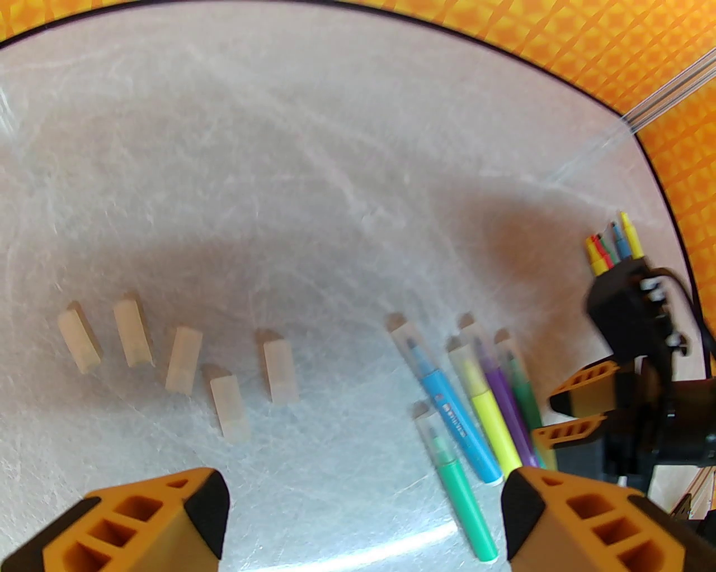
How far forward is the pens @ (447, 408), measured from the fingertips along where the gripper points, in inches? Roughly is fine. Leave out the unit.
4
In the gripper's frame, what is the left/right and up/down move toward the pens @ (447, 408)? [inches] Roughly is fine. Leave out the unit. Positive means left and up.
[-3, -3]
